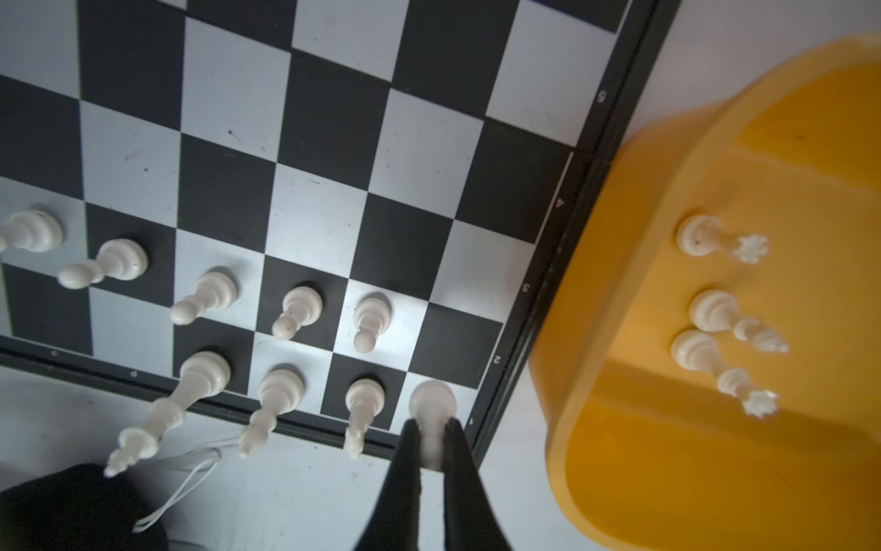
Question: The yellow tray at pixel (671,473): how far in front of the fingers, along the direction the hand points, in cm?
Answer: 3 cm.

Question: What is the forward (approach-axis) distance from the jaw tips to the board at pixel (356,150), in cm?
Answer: 6 cm.

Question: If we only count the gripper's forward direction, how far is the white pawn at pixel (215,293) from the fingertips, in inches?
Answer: 2 in.

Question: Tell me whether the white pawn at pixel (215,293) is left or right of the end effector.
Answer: Left.

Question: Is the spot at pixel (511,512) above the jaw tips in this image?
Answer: No.

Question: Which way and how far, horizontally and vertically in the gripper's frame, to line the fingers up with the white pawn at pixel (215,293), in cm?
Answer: 8 cm to the left, then 2 cm up.

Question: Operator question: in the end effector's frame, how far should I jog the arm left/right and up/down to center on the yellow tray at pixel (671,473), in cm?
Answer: 12 cm to the right, then 7 cm down.

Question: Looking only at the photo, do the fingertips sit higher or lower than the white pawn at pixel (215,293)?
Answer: Lower.

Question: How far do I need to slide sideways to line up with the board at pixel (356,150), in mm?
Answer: 26 mm to the left.

